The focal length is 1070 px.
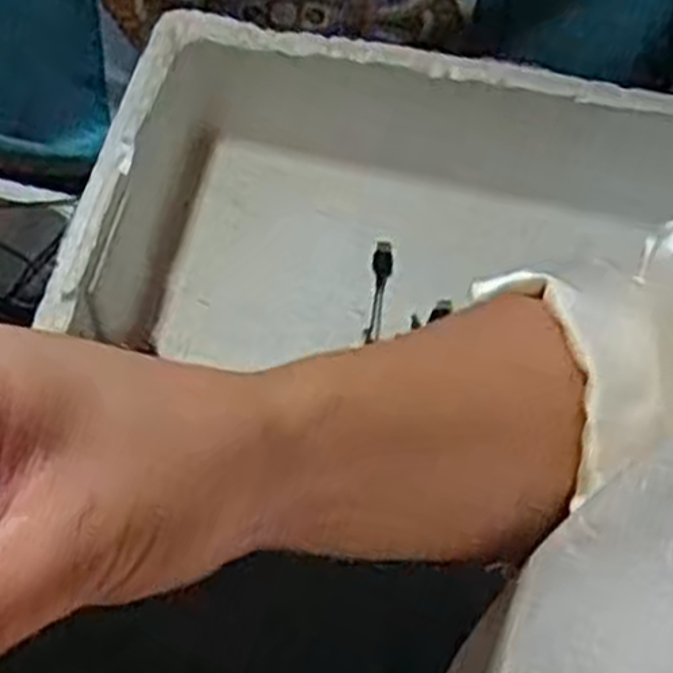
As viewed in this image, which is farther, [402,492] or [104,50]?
[104,50]

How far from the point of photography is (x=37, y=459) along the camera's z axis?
0.22 meters

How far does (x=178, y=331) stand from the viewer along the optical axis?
879 mm

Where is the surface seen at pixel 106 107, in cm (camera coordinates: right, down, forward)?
(-21.1, -21.0, 95.3)

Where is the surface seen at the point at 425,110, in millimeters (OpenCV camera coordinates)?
(71, -183, 859)

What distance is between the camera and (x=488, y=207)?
3.083 ft

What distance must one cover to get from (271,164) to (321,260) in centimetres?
9.7

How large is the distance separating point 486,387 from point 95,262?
47.9cm

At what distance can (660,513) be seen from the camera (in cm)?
29.4

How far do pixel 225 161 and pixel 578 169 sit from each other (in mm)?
299

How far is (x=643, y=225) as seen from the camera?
92.4cm

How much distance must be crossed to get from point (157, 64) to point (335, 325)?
25.9cm

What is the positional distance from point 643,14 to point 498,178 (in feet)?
0.64

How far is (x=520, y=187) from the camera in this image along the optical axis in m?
0.92

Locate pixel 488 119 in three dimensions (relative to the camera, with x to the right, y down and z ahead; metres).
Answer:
(0.121, -0.175, 0.861)

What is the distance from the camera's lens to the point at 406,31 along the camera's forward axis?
36.63 inches

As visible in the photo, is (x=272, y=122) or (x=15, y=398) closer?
(x=15, y=398)

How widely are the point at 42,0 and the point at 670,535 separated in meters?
0.74

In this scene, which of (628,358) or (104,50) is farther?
(104,50)

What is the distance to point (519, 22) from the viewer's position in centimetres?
93.6

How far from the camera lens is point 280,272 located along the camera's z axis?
92.9 centimetres

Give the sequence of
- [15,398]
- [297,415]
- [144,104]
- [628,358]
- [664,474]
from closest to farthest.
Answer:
[15,398], [297,415], [664,474], [628,358], [144,104]

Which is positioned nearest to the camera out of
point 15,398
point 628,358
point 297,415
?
point 15,398
